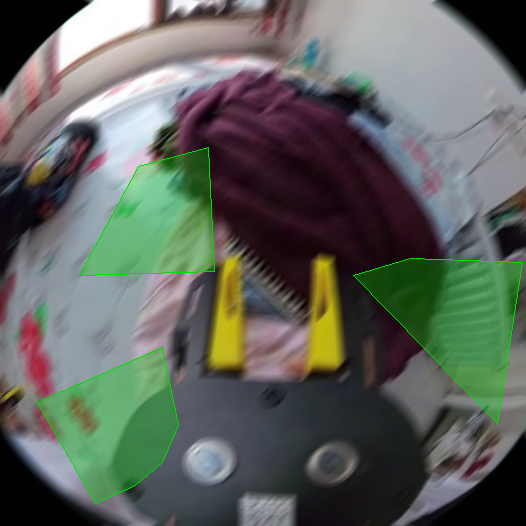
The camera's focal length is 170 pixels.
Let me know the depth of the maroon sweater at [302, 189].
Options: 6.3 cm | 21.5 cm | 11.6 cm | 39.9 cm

21.5 cm

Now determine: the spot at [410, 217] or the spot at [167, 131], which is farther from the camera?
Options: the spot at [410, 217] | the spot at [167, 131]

the spot at [167, 131]

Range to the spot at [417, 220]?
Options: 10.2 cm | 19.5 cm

19.5 cm

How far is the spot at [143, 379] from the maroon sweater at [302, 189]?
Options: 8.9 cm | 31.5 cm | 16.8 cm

31.5 cm

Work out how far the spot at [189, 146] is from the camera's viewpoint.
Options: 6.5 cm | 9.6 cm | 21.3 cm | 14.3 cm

21.3 cm

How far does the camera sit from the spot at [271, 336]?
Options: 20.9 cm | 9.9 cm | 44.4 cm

20.9 cm

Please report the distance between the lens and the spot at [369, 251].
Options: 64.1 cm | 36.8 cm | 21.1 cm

21.1 cm

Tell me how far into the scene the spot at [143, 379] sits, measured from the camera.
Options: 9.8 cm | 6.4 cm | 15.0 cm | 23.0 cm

15.0 cm

